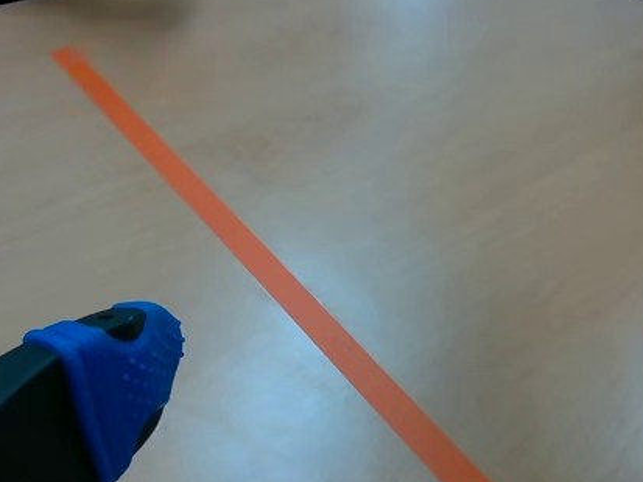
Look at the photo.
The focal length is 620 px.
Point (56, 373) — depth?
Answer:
Approximately 3.3 inches.
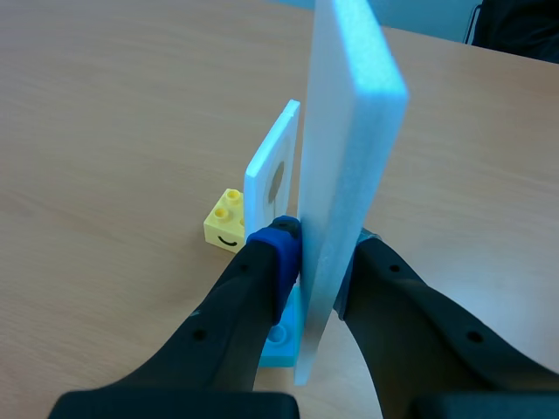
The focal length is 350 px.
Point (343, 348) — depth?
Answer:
Approximately 6.9 inches.
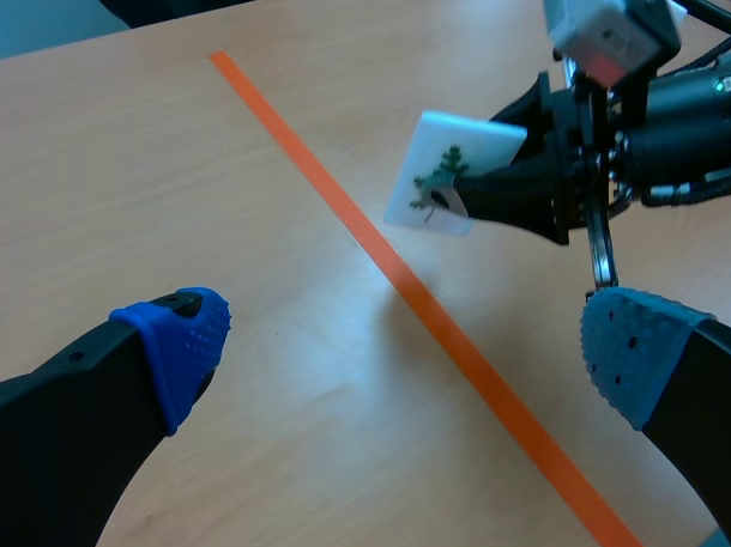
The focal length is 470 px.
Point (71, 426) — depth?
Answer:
Approximately 2.8 inches.
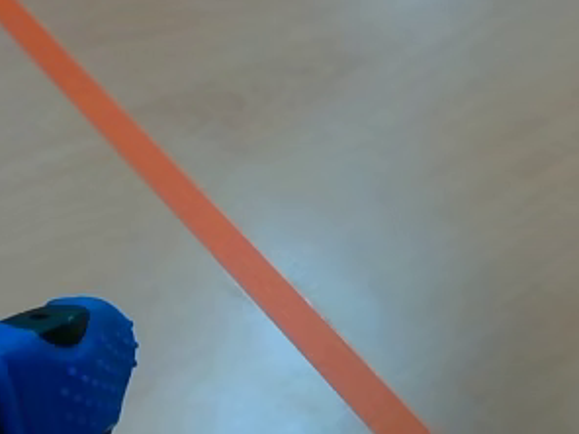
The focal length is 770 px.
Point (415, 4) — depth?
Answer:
Approximately 20.2 inches.
